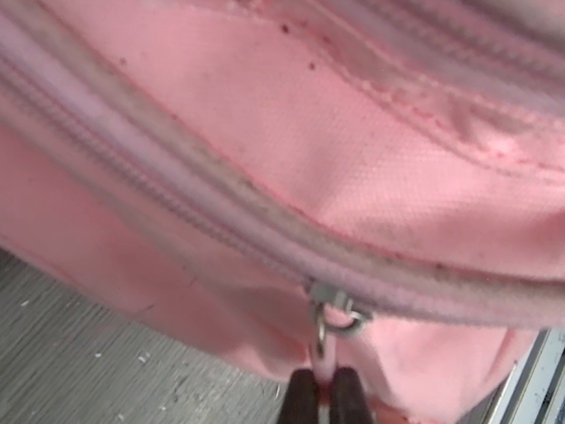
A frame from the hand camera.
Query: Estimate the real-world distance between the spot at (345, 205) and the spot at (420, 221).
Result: 1.2 centimetres
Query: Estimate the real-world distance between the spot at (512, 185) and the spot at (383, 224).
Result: 2.2 centimetres
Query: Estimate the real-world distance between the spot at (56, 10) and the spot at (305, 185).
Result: 4.6 centimetres
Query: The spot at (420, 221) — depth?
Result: 7.0 centimetres
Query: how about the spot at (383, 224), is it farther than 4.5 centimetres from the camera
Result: yep
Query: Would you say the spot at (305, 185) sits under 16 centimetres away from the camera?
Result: yep
